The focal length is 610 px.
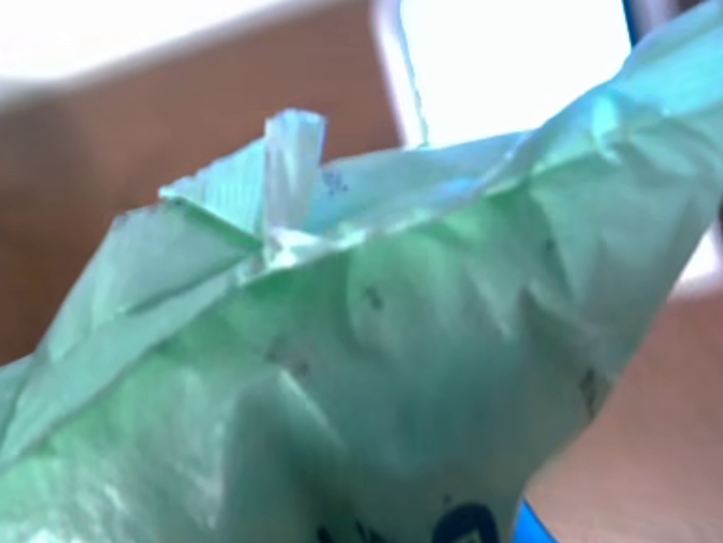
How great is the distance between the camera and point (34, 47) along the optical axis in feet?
1.31

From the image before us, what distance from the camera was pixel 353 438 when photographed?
83mm

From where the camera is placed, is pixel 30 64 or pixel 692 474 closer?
pixel 692 474

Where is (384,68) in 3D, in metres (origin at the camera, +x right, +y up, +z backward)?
(0.011, 0.103, -0.306)

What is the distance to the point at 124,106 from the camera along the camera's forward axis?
0.42 metres

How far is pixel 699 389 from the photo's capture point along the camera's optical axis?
224mm

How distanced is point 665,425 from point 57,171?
440 mm

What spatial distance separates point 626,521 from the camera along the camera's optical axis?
9.24 inches

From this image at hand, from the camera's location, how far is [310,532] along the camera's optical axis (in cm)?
6.4

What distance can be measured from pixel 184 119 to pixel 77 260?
0.14 m

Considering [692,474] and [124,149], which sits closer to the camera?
[692,474]

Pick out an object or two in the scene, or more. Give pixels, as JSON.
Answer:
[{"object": "green packet", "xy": [327, 365]}]

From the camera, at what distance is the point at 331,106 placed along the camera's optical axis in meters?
0.32

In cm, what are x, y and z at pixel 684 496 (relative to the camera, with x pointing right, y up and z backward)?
(11.8, -8.2, -22.5)

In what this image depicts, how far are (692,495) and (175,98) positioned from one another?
353 mm

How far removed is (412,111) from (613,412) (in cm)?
16.0

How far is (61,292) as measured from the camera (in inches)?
17.83

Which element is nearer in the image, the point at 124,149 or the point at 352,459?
the point at 352,459
